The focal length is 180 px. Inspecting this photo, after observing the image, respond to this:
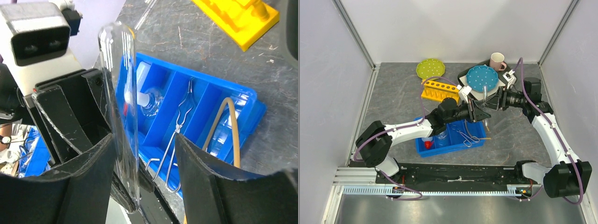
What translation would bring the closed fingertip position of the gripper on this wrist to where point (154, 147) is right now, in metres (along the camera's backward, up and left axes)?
(-0.279, -0.062, -0.016)

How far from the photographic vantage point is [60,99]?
15.0cm

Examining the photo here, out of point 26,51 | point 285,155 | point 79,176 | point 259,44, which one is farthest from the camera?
point 259,44

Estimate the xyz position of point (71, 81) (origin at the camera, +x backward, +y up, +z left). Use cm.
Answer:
(-16.6, 2.8, 7.0)

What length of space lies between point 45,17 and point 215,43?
14.00 inches

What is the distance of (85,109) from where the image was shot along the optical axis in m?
0.180

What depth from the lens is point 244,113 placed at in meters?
0.250

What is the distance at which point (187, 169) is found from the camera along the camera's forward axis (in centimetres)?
9.7

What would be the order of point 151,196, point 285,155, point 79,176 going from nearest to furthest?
point 79,176, point 285,155, point 151,196

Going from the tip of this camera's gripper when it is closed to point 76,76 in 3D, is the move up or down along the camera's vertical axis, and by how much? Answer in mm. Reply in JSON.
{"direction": "up", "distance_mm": 54}

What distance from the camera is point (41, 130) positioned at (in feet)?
0.555

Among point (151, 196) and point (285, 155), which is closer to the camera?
point (285, 155)

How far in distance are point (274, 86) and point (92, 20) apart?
708mm

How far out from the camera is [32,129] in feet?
3.350

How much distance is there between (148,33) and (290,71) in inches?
15.85

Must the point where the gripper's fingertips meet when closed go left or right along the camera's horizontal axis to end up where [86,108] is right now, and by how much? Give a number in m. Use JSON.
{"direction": "left", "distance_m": 0.059}

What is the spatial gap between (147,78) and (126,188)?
33.0 cm

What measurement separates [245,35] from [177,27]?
19.8 centimetres

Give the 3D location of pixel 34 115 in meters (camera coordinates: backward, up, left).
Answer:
(-0.162, -0.002, 0.102)

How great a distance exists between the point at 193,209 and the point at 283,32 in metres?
0.288

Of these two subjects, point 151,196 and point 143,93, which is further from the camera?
point 151,196

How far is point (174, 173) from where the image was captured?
0.342m

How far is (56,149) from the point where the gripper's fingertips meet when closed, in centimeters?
8.8

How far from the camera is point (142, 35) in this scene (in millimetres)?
588

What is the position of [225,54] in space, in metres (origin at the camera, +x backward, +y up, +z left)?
(-0.376, 0.119, -0.160)

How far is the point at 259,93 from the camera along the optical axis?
0.318m

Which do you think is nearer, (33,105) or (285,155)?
(33,105)
